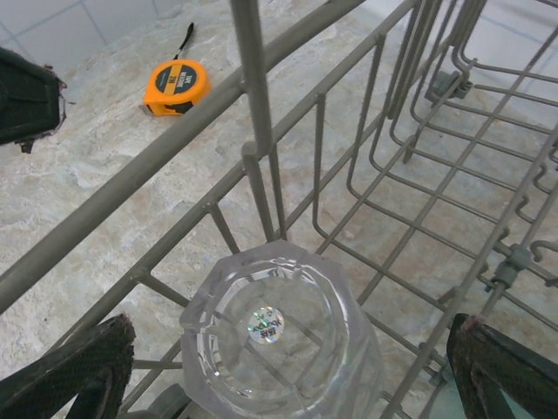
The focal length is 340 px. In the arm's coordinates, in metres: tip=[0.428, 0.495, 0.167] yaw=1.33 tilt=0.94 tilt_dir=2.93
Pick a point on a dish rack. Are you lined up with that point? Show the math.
Dish rack: at (174, 132)
Spot straight below the gripper: (292, 344)
Offset right in the image ≈ -0.020 m
Offset up in the image ≈ 0.031 m
Image right, in the arm's axes = (cos(yaw), sin(yaw)) = (cos(1.33), sin(1.33)) = (0.238, 0.971)
Image up, in the arm's axes = (-sin(yaw), cos(yaw)) = (-0.971, 0.238)
Move = offset right × image right + offset up × image up = -0.020 × (0.238, 0.971) + 0.031 × (-0.971, 0.238) = (-0.035, -0.012) m
Target = tip + move = (0.428, 0.495) + (-0.035, -0.012) = (0.393, 0.483) m
Length of the move = √((-0.035)² + (-0.012)²) = 0.037 m
Lined up (within 0.02 m)? 0.037 ≥ 0.02, so no
